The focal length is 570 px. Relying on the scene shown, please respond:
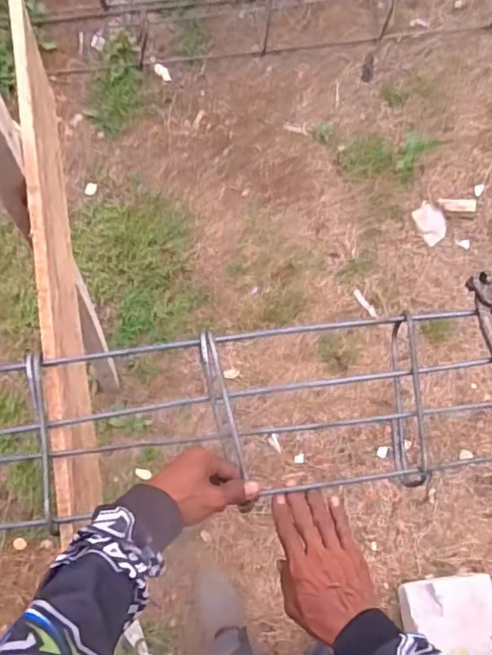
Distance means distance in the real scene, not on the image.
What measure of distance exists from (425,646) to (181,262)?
1.209m

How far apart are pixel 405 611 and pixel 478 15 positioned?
154.0cm

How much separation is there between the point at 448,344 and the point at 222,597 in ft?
2.715

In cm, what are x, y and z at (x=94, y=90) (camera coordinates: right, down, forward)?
(-37.3, -55.4, 167.4)

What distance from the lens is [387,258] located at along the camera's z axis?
152.7 centimetres

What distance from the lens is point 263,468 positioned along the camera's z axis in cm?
136.0

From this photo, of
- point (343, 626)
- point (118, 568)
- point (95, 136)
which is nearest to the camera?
point (118, 568)

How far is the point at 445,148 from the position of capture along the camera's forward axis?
1.597m

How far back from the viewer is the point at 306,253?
1.524 m

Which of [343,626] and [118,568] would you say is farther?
[343,626]

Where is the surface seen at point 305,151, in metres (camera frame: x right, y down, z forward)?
(0.160, -0.414, 1.610)

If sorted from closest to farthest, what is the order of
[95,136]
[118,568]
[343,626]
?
[118,568], [343,626], [95,136]

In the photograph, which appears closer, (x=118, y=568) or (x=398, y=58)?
(x=118, y=568)

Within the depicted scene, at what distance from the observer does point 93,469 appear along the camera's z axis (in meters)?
0.702

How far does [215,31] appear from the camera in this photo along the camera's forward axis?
1703 millimetres

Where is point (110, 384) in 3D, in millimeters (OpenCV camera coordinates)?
(-310, 148, 1347)

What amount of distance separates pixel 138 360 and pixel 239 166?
0.567 metres

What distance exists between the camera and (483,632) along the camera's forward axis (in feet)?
3.628

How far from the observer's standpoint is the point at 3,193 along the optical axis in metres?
0.684

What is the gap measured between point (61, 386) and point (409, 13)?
59.59 inches

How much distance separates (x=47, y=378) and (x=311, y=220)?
105.9 centimetres

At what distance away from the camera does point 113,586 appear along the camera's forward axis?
0.421m
